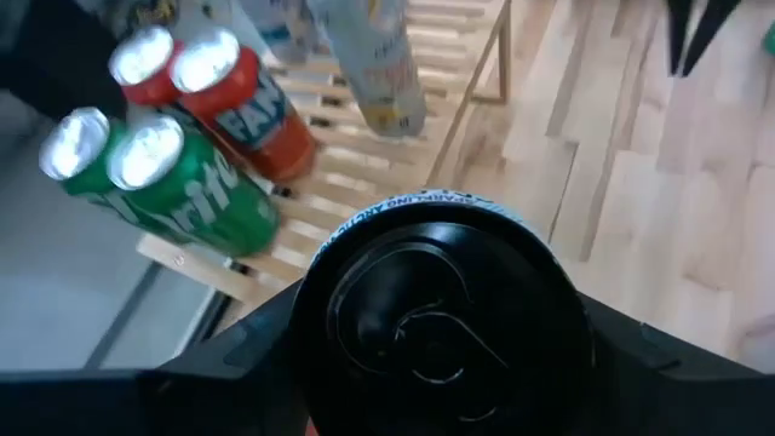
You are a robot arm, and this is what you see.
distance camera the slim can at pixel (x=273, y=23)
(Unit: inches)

Its depth is about 15.3in.

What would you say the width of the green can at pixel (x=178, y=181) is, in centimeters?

That'd be about 6.1cm.

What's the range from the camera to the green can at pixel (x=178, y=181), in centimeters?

I'd estimate 24.5cm.

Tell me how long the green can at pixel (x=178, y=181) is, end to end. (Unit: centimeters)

around 12.5cm

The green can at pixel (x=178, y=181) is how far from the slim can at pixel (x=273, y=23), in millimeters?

Just about 225mm.

